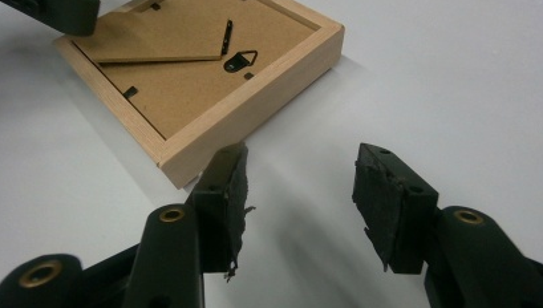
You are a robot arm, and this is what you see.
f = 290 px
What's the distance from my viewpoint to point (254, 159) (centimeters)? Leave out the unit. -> 15
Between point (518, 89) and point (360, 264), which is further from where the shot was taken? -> point (518, 89)
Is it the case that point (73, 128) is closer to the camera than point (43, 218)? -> No.
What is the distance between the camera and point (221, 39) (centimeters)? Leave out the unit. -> 15
